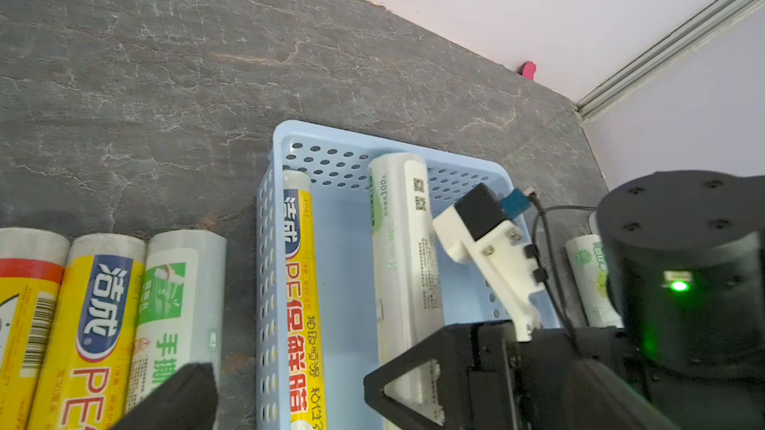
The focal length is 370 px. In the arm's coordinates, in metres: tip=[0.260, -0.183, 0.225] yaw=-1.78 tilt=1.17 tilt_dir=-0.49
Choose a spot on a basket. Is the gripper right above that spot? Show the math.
Basket: at (333, 153)
Spot straight below the gripper: (207, 427)
Offset right in the image ≈ 0.040 m
Offset up in the image ≈ 0.176 m
Image right, in the arm's axes = (cos(yaw), sin(yaw)) = (cos(-1.78), sin(-1.78)) = (-0.208, -0.978)
Image up, in the arm's axes = (-sin(yaw), cos(yaw)) = (0.978, -0.208)
Move = offset right * image right + offset up * image up = 0.040 * (-0.208, -0.978) + 0.176 * (0.978, -0.208) = (0.164, -0.076) m
Target = tip + move = (0.260, -0.183) + (0.164, -0.076) = (0.424, -0.259) m
Distance to move = sqrt(0.164^2 + (-0.076)^2) = 0.181 m
Lined up (within 0.02 m)? 0.181 >= 0.02, so no
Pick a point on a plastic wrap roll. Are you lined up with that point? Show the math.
Plastic wrap roll: at (81, 391)
Spot straight below the gripper: (207, 427)
Offset right in the image ≈ -0.071 m
Offset up in the image ≈ 0.011 m
Image right, in the arm's axes = (cos(yaw), sin(yaw)) = (cos(-1.78), sin(-1.78)) = (-0.208, -0.978)
Image up, in the arm's axes = (-sin(yaw), cos(yaw)) = (0.978, -0.208)
Move = offset right * image right + offset up * image up = -0.071 * (-0.208, -0.978) + 0.011 * (0.978, -0.208) = (0.026, 0.067) m
Target = tip + move = (0.260, -0.183) + (0.026, 0.067) = (0.286, -0.116) m
Distance to move = sqrt(0.026^2 + 0.067^2) = 0.072 m
Lined up (within 0.02 m)? 0.072 >= 0.02, so no
